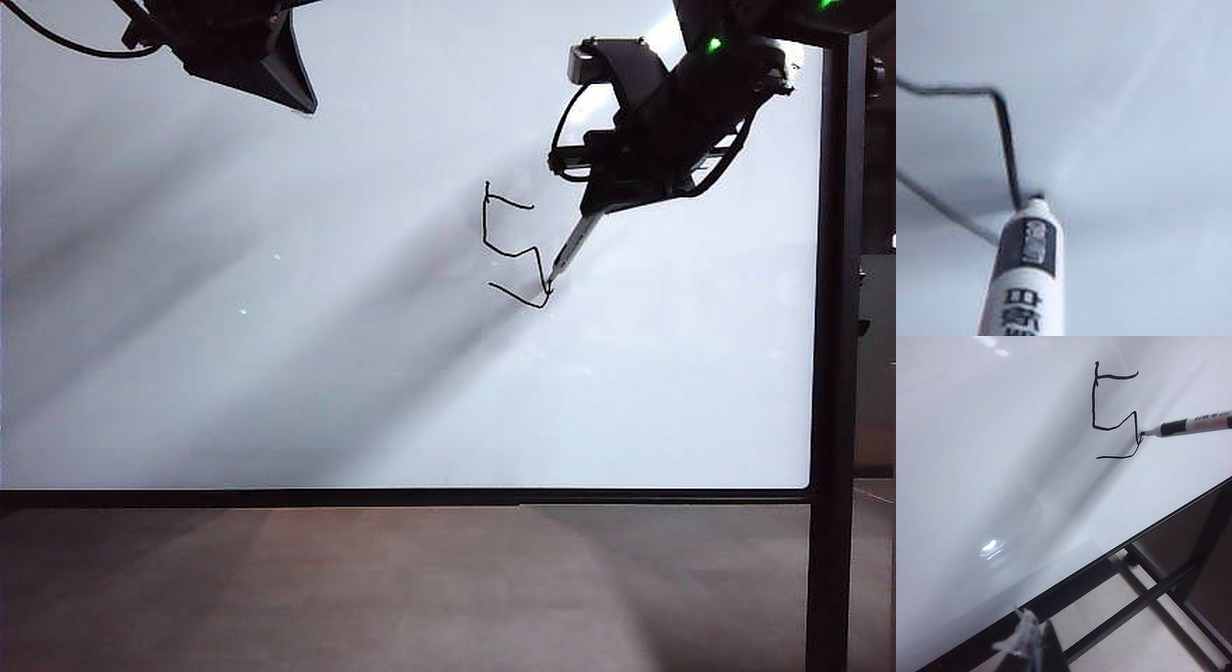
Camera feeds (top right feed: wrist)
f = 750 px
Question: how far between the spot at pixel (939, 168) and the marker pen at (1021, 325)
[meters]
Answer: 0.101

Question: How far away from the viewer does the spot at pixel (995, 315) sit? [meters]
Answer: 0.125

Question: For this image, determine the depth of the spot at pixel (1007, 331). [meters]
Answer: 0.119

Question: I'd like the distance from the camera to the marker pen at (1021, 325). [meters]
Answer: 0.121

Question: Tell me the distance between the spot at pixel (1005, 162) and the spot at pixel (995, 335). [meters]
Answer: 0.089

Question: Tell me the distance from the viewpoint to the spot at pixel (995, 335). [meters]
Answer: 0.119

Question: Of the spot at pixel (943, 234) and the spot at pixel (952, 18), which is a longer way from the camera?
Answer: spot at pixel (943, 234)

